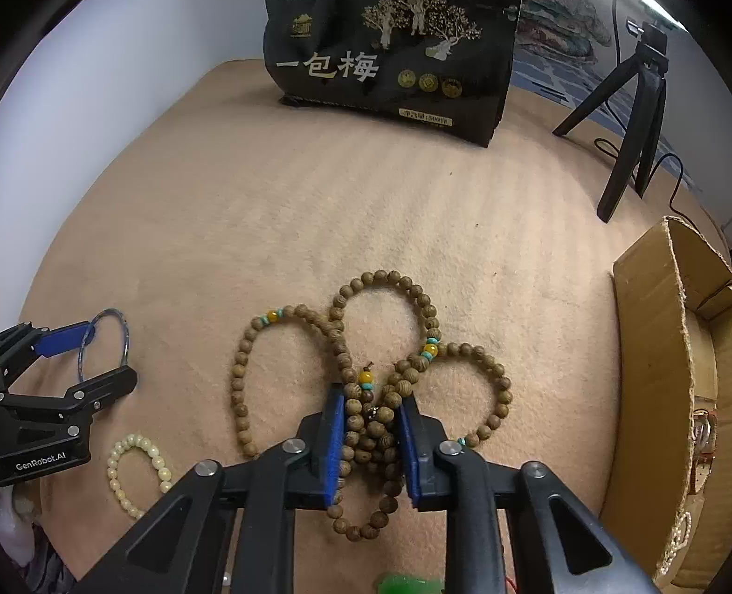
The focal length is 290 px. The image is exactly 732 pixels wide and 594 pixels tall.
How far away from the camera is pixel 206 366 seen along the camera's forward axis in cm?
13.1

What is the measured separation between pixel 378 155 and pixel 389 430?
0.607 ft

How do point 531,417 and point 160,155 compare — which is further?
point 160,155

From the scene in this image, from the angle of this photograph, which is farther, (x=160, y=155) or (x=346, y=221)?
(x=160, y=155)

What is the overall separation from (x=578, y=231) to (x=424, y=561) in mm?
224

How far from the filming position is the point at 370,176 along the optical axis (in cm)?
18.6

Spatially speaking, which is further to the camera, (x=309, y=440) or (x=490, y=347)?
(x=490, y=347)

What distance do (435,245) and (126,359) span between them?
206 mm

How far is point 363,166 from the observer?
19.2 cm

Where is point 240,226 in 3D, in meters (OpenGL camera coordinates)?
(-0.082, 0.047, -0.172)

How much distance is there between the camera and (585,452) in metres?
0.098

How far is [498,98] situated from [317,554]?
0.999 feet

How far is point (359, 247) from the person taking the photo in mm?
158

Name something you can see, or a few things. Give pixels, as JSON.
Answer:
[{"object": "tripod", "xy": [639, 120]}, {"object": "cream bead bracelet", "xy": [135, 469]}, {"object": "cardboard box", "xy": [663, 367]}, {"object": "green pendant", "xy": [409, 586]}, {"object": "black bag", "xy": [392, 64]}]

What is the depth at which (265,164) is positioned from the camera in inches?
7.95

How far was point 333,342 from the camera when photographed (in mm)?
129

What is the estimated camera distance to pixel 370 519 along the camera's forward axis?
9.1 centimetres

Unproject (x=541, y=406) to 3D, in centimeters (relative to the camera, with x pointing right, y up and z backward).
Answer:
(8.5, -5.2, -11.3)
